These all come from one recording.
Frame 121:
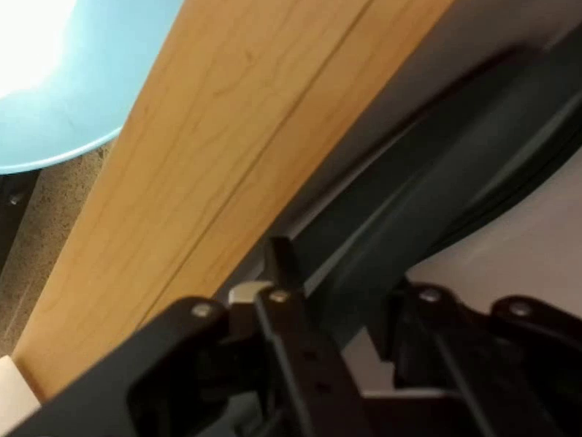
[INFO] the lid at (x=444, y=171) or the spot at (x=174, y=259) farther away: the spot at (x=174, y=259)
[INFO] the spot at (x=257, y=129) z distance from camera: 6.7 inches
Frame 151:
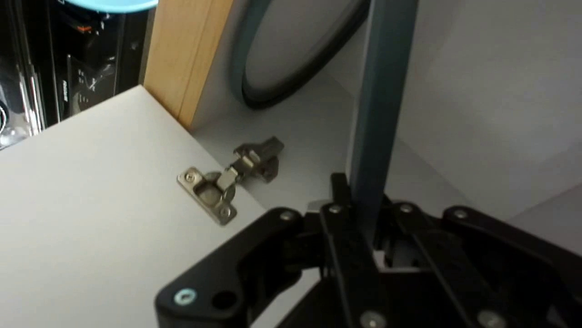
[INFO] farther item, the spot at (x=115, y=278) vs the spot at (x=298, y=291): the spot at (x=298, y=291)
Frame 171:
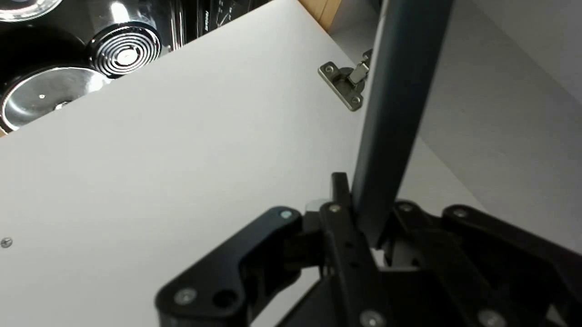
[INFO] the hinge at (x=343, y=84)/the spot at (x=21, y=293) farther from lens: the hinge at (x=343, y=84)
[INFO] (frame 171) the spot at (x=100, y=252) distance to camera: 11.2 inches
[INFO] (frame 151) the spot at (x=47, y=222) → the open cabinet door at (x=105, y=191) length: 1.8 inches
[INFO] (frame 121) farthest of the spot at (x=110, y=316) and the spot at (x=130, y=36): the spot at (x=130, y=36)
